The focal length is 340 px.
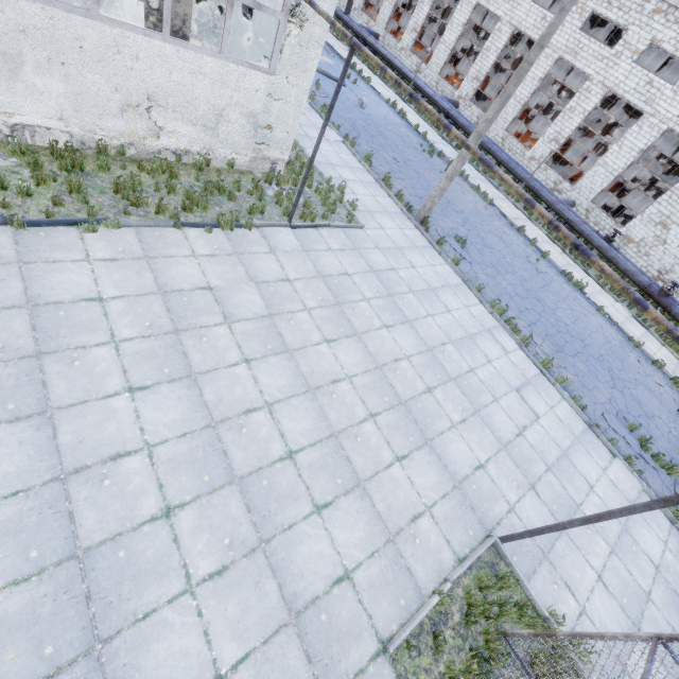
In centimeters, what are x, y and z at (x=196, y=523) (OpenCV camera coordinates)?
(-202, 260, 480)

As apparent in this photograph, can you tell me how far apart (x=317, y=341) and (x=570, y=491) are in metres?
7.19

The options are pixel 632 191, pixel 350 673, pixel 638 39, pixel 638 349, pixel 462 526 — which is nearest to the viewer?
pixel 350 673

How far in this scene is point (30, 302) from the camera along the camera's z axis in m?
5.65

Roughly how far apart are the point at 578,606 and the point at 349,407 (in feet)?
19.0

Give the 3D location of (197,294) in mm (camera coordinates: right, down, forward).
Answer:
(-2999, -955, 7188)

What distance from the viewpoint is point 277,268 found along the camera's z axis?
8719 millimetres

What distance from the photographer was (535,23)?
80.4ft

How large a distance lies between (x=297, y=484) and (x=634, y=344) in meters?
17.9

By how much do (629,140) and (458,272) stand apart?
19.9 m

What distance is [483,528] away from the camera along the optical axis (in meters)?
6.68

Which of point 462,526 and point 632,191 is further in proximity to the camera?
point 632,191

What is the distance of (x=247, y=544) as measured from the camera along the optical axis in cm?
490

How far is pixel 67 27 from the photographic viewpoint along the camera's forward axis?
21.7ft

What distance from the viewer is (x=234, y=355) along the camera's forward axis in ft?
21.9

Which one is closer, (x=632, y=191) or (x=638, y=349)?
(x=638, y=349)

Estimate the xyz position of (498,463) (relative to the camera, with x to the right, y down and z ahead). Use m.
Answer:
(3.68, 2.87, 7.89)

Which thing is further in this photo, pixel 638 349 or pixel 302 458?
pixel 638 349

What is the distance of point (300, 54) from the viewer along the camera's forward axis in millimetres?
9047

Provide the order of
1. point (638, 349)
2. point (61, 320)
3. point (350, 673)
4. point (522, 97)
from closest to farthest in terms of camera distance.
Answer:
point (350, 673) < point (61, 320) < point (638, 349) < point (522, 97)

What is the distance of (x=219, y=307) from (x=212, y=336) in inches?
31.9

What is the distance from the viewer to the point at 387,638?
16.2 ft

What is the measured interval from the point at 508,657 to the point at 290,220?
409 inches
